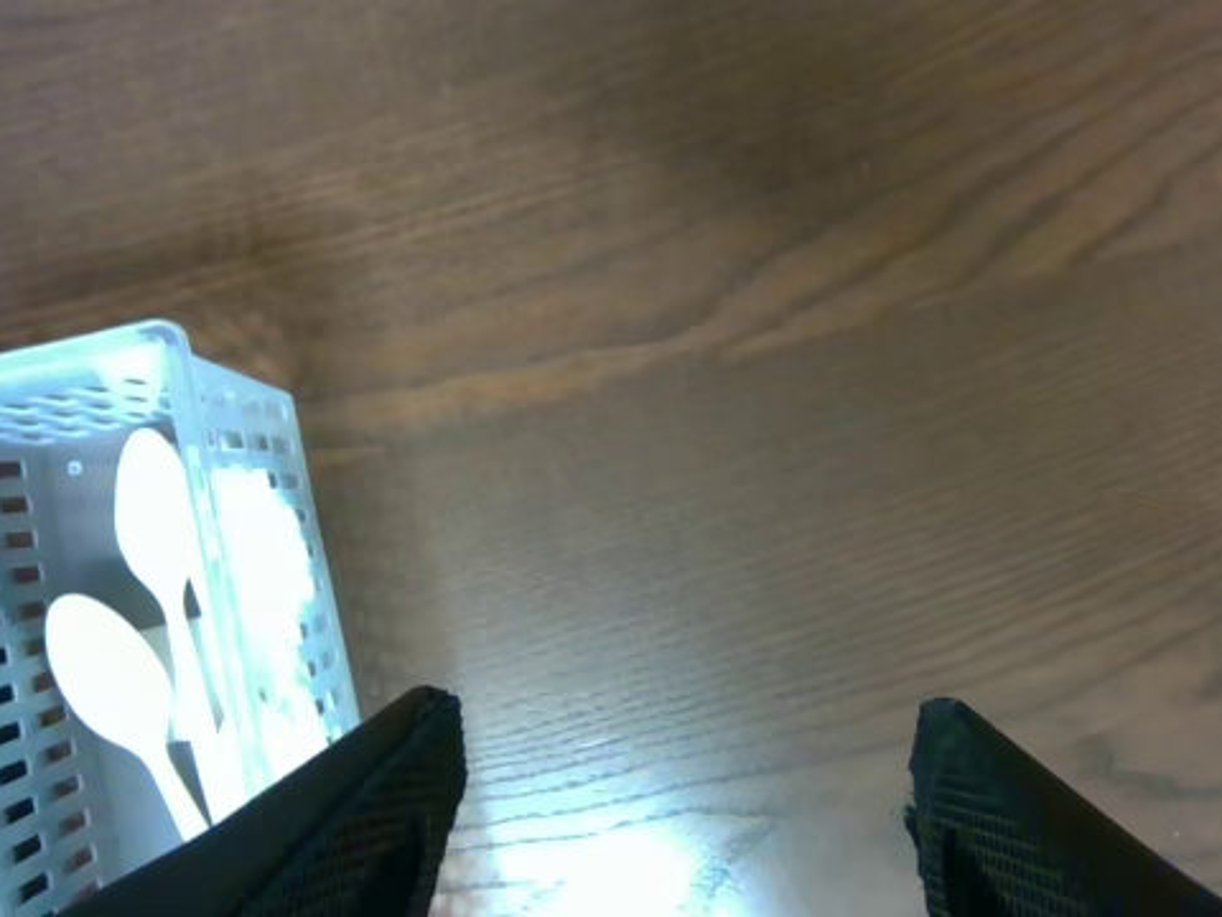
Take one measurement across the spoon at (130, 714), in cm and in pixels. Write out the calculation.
Actual size ≈ 3.0 cm
Edges: (99, 736), (169, 689)
Size in the image = √((169 − 99)² + (736 − 689)²) = 84 px
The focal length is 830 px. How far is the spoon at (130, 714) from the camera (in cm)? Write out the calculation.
Depth = focal length × actual size / size in the image = 830 × 3.0 / 84 = 29.6 cm
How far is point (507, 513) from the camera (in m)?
0.326
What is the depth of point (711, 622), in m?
0.325
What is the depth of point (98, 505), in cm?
32.3
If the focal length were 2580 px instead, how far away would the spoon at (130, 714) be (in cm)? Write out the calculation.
Depth = focal length × actual size / size in the image = 2580 × 3.0 / 84 = 92.1 cm
